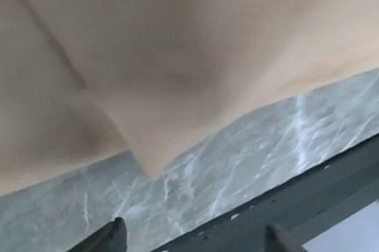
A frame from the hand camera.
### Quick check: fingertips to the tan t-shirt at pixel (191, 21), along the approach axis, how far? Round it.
5 centimeters forward.

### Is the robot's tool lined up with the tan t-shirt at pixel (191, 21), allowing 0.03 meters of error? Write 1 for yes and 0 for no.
0

